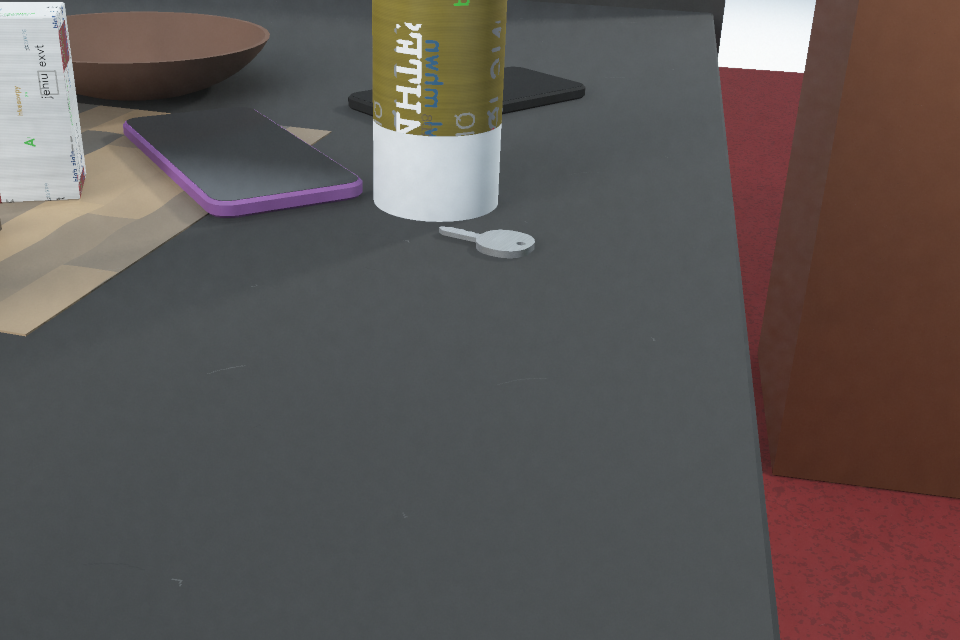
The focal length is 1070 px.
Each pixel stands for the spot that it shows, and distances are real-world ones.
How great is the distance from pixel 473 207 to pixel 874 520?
1430mm

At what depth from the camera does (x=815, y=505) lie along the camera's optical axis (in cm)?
175.0

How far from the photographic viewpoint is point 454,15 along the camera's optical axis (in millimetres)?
451

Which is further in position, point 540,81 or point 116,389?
point 540,81

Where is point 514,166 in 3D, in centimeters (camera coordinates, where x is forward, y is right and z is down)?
(57.1, 1.8, -8.2)

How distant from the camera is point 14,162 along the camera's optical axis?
48.2 centimetres

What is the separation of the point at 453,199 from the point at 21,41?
199 millimetres

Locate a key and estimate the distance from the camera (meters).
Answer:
[495, 241], 0.461 meters

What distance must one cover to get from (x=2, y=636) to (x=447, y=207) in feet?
0.956

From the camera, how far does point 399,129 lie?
0.476m

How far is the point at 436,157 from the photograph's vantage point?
0.477 m

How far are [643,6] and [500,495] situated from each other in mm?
852

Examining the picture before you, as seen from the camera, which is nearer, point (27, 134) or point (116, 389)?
point (116, 389)

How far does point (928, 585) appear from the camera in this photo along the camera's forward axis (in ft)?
5.169

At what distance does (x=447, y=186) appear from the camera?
0.483 meters

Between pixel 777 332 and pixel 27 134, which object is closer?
pixel 27 134

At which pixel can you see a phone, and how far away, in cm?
(240, 162), 53.0 cm

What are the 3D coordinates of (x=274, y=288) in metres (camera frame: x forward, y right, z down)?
(0.417, -0.080, -0.012)

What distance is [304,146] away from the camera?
0.559 m
